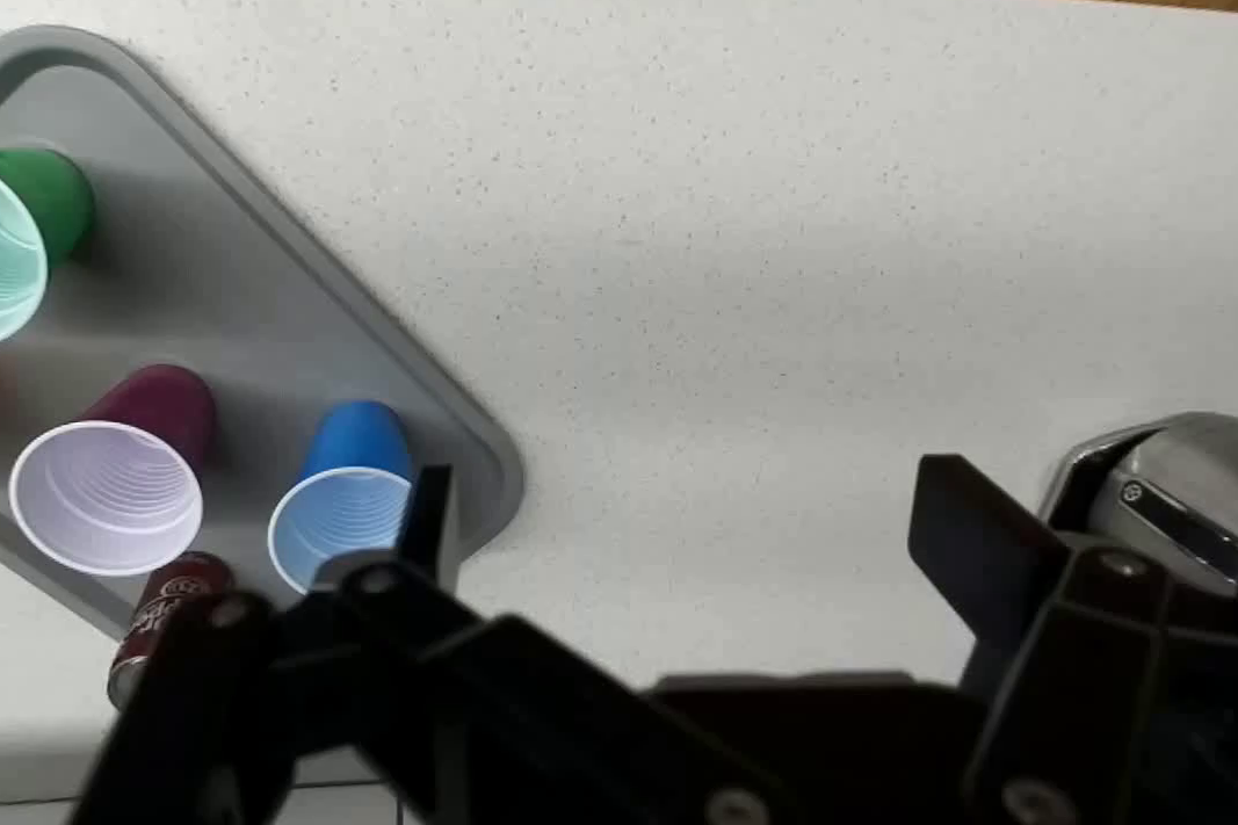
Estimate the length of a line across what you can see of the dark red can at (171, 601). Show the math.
Physical size ≈ 10.2 cm
Edges: (109, 671), (213, 556)
Apparent size = √((213 − 109)² + (671 − 556)²) = 155 px
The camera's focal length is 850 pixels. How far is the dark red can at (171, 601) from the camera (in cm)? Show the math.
Depth = focal length × physical size / apparent size = 850 × 10.2 / 155 = 55.9 cm
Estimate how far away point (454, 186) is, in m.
0.51
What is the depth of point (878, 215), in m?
0.55
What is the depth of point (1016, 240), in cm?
57.4
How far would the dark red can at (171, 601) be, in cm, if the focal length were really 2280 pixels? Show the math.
Depth = focal length × physical size / apparent size = 2280 × 10.2 / 155 = 150.0 cm
